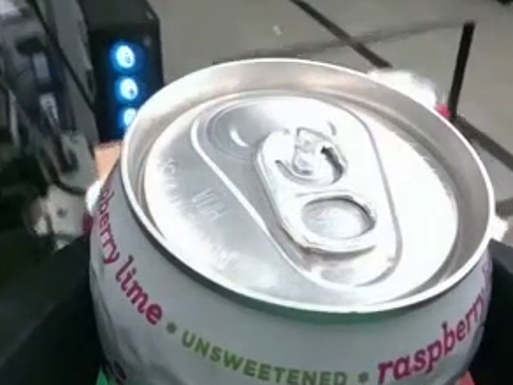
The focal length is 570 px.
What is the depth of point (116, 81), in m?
1.910
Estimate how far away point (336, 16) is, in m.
3.021
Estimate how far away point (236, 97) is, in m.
0.095
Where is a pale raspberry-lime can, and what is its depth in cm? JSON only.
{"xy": [296, 257], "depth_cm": 7.5}
